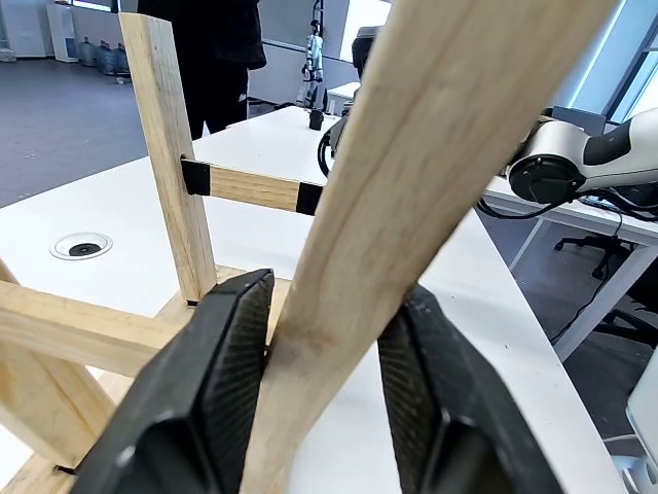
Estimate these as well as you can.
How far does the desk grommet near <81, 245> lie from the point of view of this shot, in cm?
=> 35.9 cm
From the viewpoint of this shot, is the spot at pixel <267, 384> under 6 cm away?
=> No
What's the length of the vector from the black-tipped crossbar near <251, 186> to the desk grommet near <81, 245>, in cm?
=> 27.4 cm
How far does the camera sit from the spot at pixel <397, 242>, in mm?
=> 63 mm
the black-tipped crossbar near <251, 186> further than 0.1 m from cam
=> Yes
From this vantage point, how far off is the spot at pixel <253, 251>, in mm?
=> 416 mm
